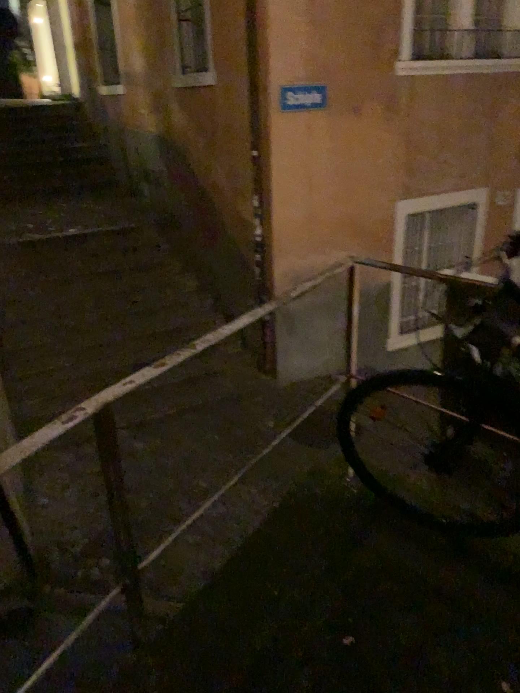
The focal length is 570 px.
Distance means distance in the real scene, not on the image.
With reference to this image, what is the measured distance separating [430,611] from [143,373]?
116cm

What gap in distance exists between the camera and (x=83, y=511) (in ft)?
14.3

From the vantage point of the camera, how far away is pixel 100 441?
1.14 m

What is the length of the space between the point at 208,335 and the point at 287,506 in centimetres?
102

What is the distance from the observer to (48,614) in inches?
123

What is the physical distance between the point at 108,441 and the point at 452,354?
1046mm

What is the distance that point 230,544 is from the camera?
3.81 metres

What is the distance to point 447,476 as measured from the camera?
6.44 feet

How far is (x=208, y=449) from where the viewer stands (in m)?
4.97

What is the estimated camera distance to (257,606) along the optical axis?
1.73 meters

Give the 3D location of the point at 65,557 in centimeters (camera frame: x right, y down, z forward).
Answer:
(-130, 147, 384)

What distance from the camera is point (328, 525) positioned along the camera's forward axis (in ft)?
6.74

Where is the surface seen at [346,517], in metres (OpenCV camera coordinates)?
(0.32, 0.65, 2.09)

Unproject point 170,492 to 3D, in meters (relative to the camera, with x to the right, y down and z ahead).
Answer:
(-0.69, 1.21, 4.49)

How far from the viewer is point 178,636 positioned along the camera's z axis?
166 centimetres
